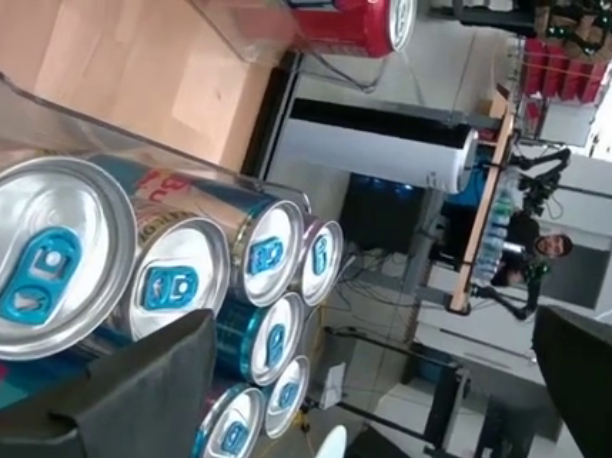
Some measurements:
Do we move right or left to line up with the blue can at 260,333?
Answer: Left.
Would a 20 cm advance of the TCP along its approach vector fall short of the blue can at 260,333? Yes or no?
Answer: No.
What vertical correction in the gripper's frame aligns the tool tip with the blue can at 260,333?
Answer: 6.2 cm down.
